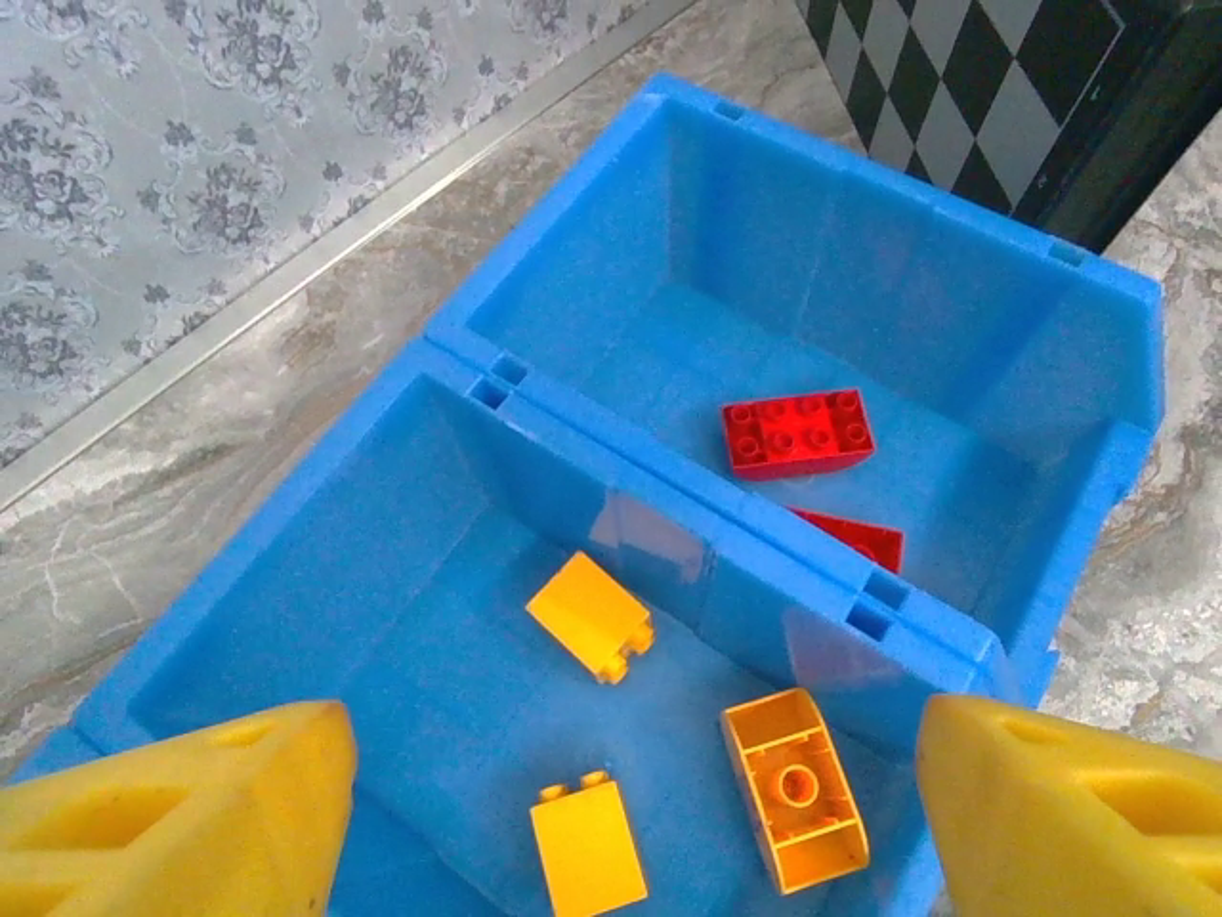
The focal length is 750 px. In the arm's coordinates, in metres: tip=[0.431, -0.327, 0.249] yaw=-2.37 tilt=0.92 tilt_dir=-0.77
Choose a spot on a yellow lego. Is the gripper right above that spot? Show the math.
Yellow lego: pixel (583, 835)
Spot straight below the gripper: (658, 813)
Error right in the picture ≈ -0.026 m
Error up in the picture ≈ -0.008 m
Picture right, in the arm's axes = (cos(yaw), sin(yaw)) = (cos(-2.37), sin(-2.37)) = (-0.717, -0.697)
Picture up, in the arm's axes = (-sin(yaw), cos(yaw)) = (0.697, -0.717)
Move = error right * picture right + error up * picture up = -0.026 * (-0.717, -0.697) + (-0.008) * (0.697, -0.717) = (0.013, 0.024) m
Goal = tip + move = (0.431, -0.327) + (0.013, 0.024) = (0.444, -0.303) m
Distance to move = sqrt(0.013^2 + 0.024^2) = 0.027 m
Lined up (within 0.02 m)? 0.027 >= 0.02, so no
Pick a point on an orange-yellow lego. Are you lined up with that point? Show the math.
Orange-yellow lego: pixel (808, 826)
Spot straight below the gripper: (658, 813)
Error right in the picture ≈ 0.052 m
Error up in the picture ≈ -0.006 m
Picture right, in the arm's axes = (cos(yaw), sin(yaw)) = (cos(-2.37), sin(-2.37)) = (-0.717, -0.697)
Picture up, in the arm's axes = (-sin(yaw), cos(yaw)) = (0.697, -0.717)
Move = error right * picture right + error up * picture up = 0.052 * (-0.717, -0.697) + (-0.006) * (0.697, -0.717) = (-0.041, -0.032) m
Goal = tip + move = (0.431, -0.327) + (-0.041, -0.032) = (0.390, -0.359) m
Distance to move = sqrt((-0.041)^2 + (-0.032)^2) = 0.052 m
Lined up (within 0.02 m)? 0.052 >= 0.02, so no
